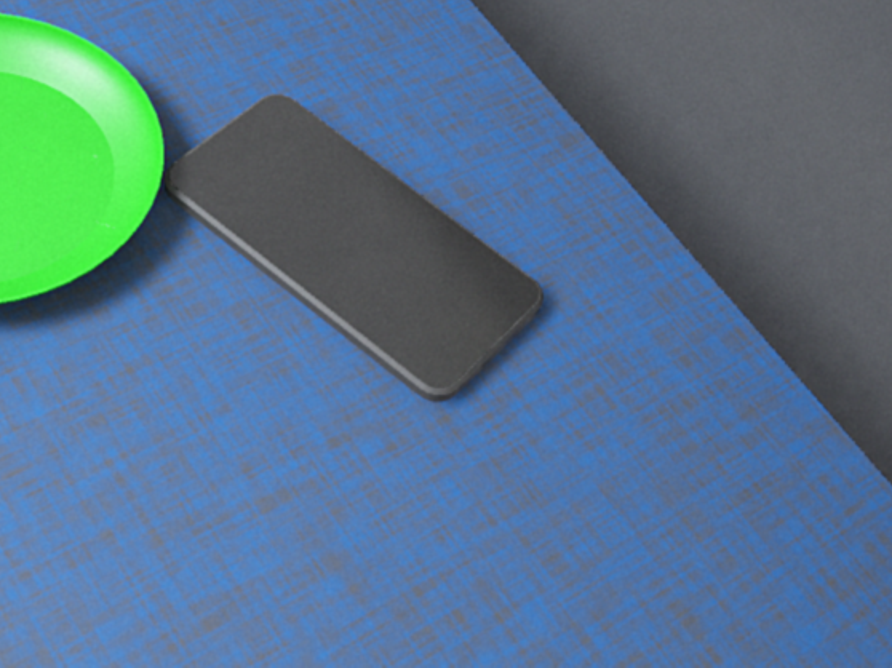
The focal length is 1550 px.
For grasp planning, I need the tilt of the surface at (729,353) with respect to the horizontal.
roughly 0 deg
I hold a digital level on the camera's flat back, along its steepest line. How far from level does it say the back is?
roughly 35 deg
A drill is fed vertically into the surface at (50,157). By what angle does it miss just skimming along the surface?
roughly 90 deg
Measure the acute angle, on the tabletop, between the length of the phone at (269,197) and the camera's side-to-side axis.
roughly 39 deg
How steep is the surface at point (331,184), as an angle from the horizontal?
roughly 0 deg
